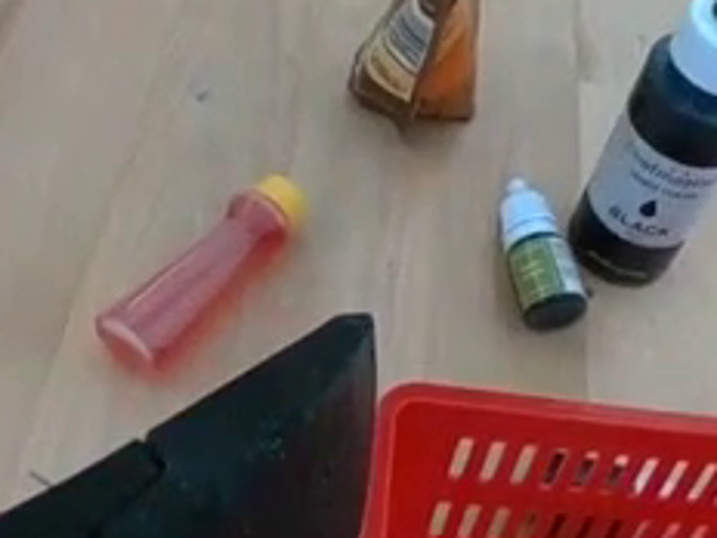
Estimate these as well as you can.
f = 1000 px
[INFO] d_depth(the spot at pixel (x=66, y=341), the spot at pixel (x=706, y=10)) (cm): 3.6
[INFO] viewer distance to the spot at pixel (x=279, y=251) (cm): 29.5
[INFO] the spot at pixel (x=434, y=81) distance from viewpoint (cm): 30.9
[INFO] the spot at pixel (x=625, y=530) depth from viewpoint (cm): 23.8
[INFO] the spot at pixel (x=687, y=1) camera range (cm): 38.9
